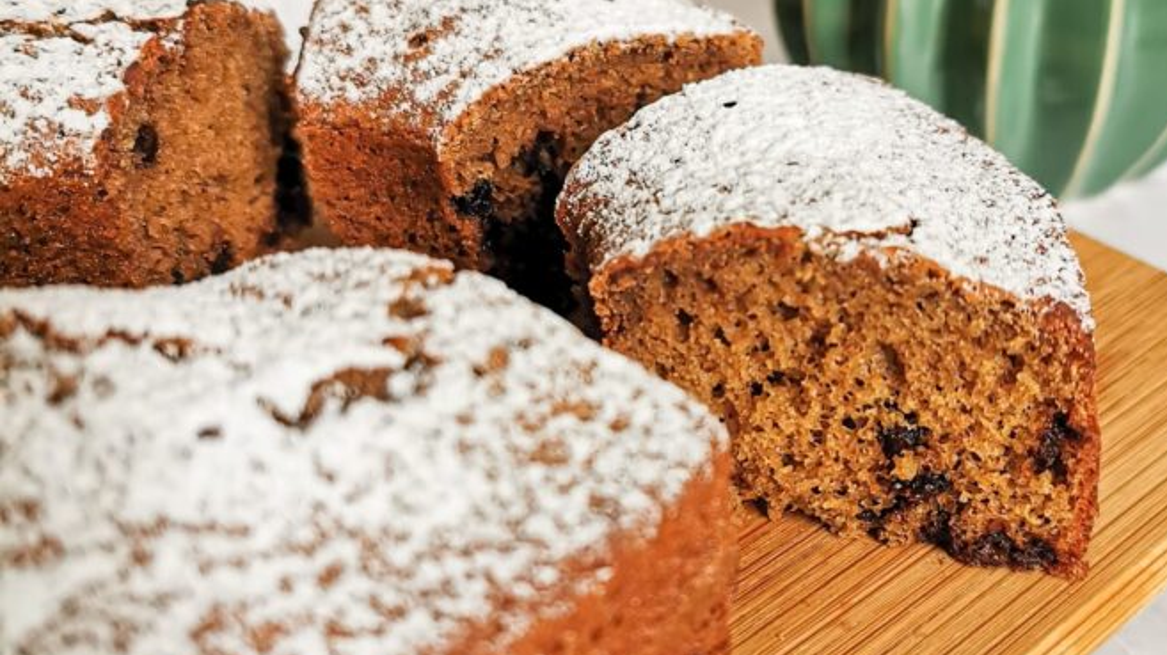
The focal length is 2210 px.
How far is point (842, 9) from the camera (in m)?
0.453
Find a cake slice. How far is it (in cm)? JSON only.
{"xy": [853, 307], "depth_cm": 34.6}
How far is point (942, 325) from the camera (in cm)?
34.4
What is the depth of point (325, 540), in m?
0.295
